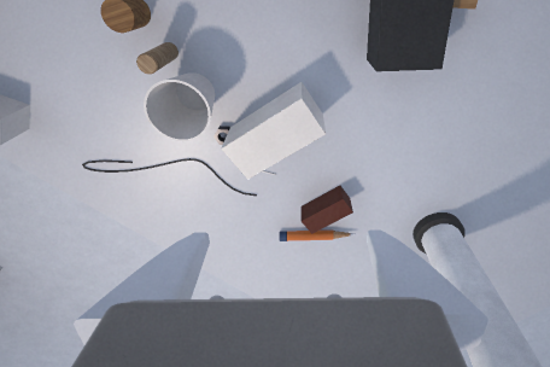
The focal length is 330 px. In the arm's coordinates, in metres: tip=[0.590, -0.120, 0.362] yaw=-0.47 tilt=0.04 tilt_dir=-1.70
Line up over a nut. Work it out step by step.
Nut: pixel (221, 130)
Going straight down, the gripper lands at: (296, 63)
Offset right in the image ≈ -0.116 m
Offset up in the image ≈ -0.095 m
Image right, in the arm's axes = (cos(yaw), sin(yaw)) = (cos(-0.47), sin(-0.47)) = (0.892, -0.453)
Image up, in the arm's axes = (-sin(yaw), cos(yaw)) = (0.453, 0.892)
Move = offset right × image right + offset up × image up = -0.116 × (0.892, -0.453) + (-0.095) × (0.453, 0.892) = (-0.147, -0.032) m
Goal = tip + move = (0.590, -0.120) + (-0.147, -0.032) = (0.443, -0.152) m
Length of the move = √((-0.147)² + (-0.032)²) = 0.150 m
Lined up before moving (within 0.02 m)? 0.150 ≥ 0.02, so no
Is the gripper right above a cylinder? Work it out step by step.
Cylinder: pixel (157, 58)
Going straight down, the gripper lands at: (296, 63)
Offset right in the image ≈ -0.161 m
Offset up in the image ≈ 0.026 m
Image right, in the arm's axes = (cos(yaw), sin(yaw)) = (cos(-0.47), sin(-0.47)) = (0.892, -0.453)
Image up, in the arm's axes = (-sin(yaw), cos(yaw)) = (0.453, 0.892)
Move = offset right × image right + offset up × image up = -0.161 × (0.892, -0.453) + 0.026 × (0.453, 0.892) = (-0.132, 0.096) m
Goal = tip + move = (0.590, -0.120) + (-0.132, 0.096) = (0.458, -0.024) m
Length of the move = √((-0.132)² + 0.096²) = 0.163 m
Lined up (within 0.02 m)? 0.163 ≥ 0.02, so no
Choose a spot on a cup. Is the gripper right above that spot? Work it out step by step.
Cup: pixel (180, 107)
Going straight down, the gripper lands at: (296, 63)
Offset right in the image ≈ -0.169 m
Offset up in the image ≈ -0.056 m
Image right, in the arm's axes = (cos(yaw), sin(yaw)) = (cos(-0.47), sin(-0.47)) = (0.892, -0.453)
Image up, in the arm's axes = (-sin(yaw), cos(yaw)) = (0.453, 0.892)
Move = offset right × image right + offset up × image up = -0.169 × (0.892, -0.453) + (-0.056) × (0.453, 0.892) = (-0.176, 0.027) m
Goal = tip + move = (0.590, -0.120) + (-0.176, 0.027) = (0.414, -0.093) m
Length of the move = √((-0.176)² + 0.027²) = 0.178 m
Lined up (within 0.02 m)? 0.178 ≥ 0.02, so no
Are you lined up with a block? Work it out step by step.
Block: pixel (274, 132)
Going straight down, the gripper lands at: (296, 63)
Offset right in the image ≈ -0.030 m
Offset up in the image ≈ -0.071 m
Image right, in the arm's axes = (cos(yaw), sin(yaw)) = (cos(-0.47), sin(-0.47)) = (0.892, -0.453)
Image up, in the arm's axes = (-sin(yaw), cos(yaw)) = (0.453, 0.892)
Move = offset right × image right + offset up × image up = -0.030 × (0.892, -0.453) + (-0.071) × (0.453, 0.892) = (-0.059, -0.050) m
Goal = tip + move = (0.590, -0.120) + (-0.059, -0.050) = (0.531, -0.170) m
Length of the move = √((-0.059)² + (-0.050)²) = 0.077 m
Lined up (within 0.02 m)? 0.077 ≥ 0.02, so no
